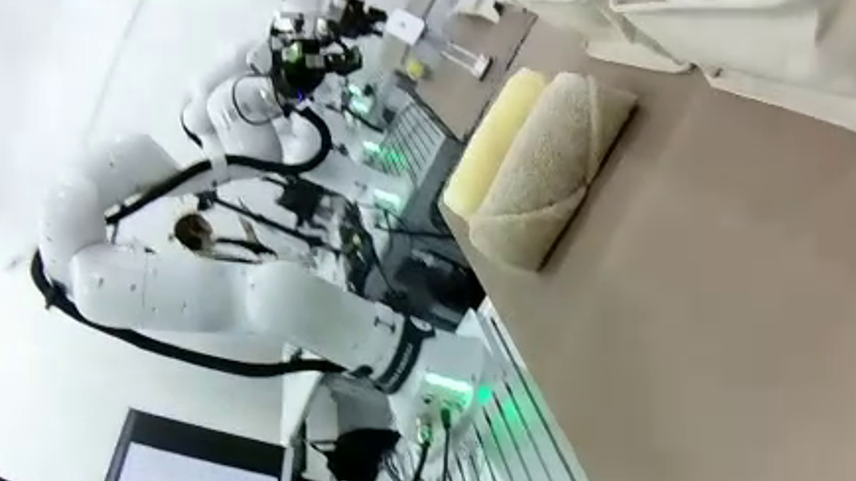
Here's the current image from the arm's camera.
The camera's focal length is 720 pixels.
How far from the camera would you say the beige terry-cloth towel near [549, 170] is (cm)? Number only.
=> 69.7
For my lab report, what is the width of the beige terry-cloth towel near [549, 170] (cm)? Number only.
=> 8.8
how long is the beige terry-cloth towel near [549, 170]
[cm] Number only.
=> 20.8
